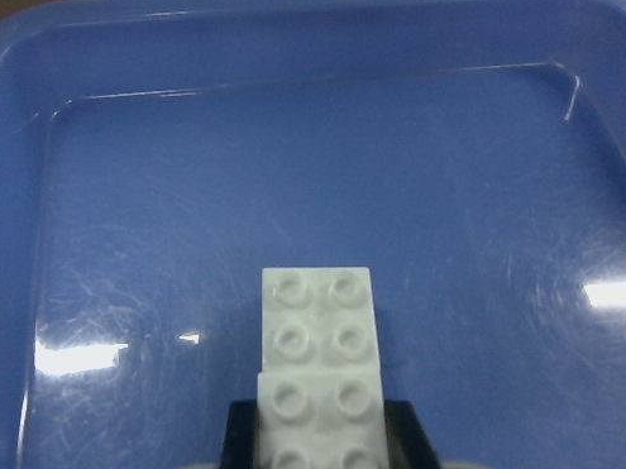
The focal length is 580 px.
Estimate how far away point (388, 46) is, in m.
0.238
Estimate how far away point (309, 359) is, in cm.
16.0
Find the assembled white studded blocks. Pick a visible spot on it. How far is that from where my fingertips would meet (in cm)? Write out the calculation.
Where the fingertips would meet: at (321, 442), depth ~ 16.0 cm
Assembled white studded blocks: at (316, 328), depth ~ 16.5 cm
Ahead = object depth - fingertip depth = 16.5 - 16.0 = 0.5 cm
Right of the fingertips ~ -0.1 cm
Down from the fingertips ~ -3.0 cm
Distance = sqrt(ahead**2 + right**2 + down**2) = sqrt(0.5**2 + (-0.1)**2 + (-3.0)**2) = 3.0 cm
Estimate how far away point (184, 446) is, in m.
0.164
